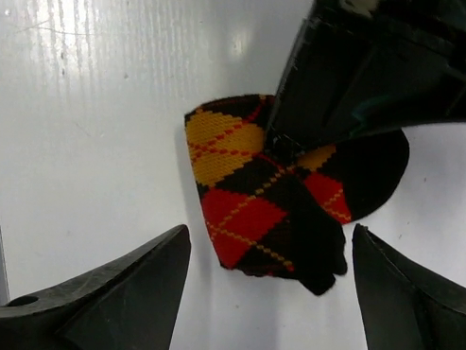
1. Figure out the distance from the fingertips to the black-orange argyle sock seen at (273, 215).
18 mm.
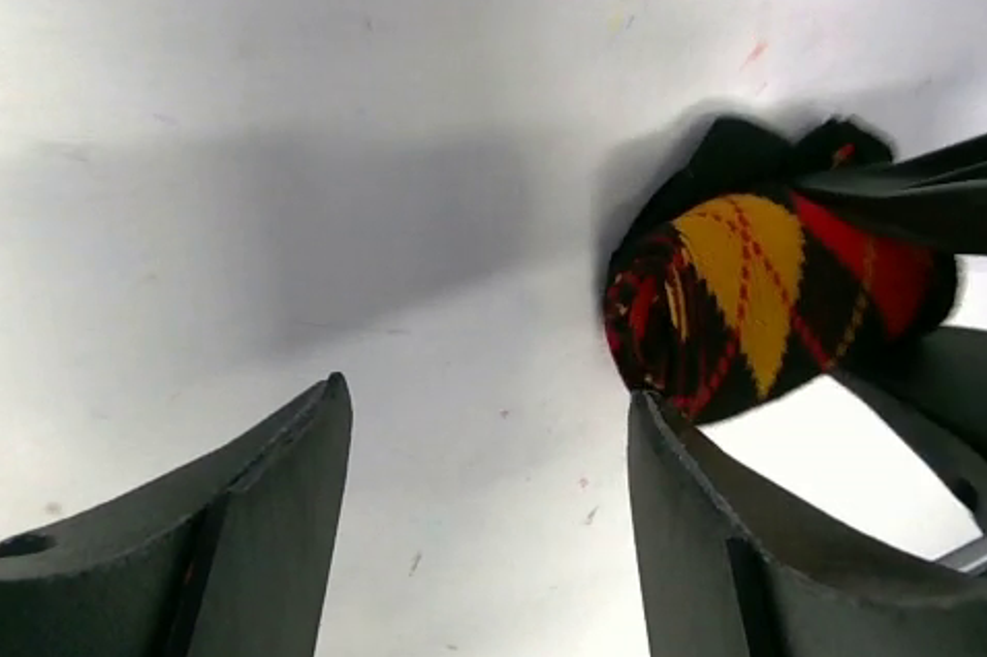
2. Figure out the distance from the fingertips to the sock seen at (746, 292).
65 mm.
